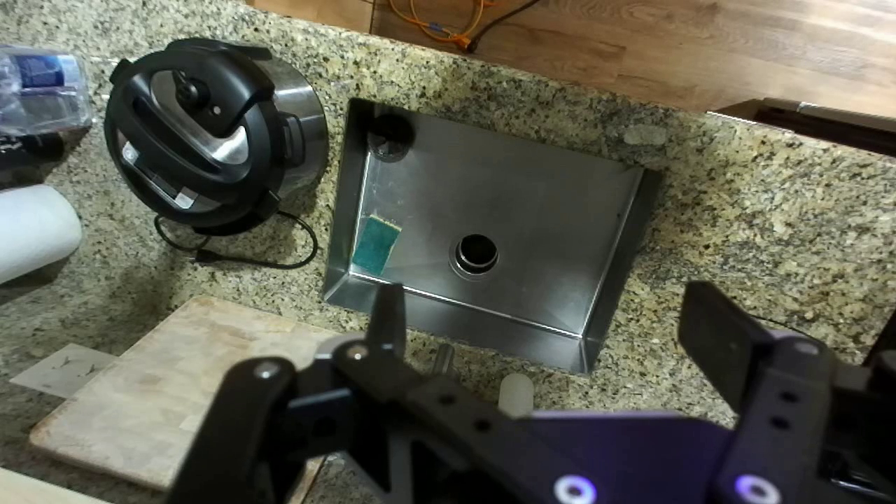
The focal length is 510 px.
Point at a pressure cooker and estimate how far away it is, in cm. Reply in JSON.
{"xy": [204, 133], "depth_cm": 62.2}
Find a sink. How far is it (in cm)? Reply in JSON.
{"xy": [532, 183], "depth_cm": 97.1}
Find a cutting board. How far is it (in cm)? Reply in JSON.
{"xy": [162, 392], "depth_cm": 75.9}
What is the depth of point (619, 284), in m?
0.888
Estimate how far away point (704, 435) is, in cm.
9.2
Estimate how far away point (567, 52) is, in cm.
152.2
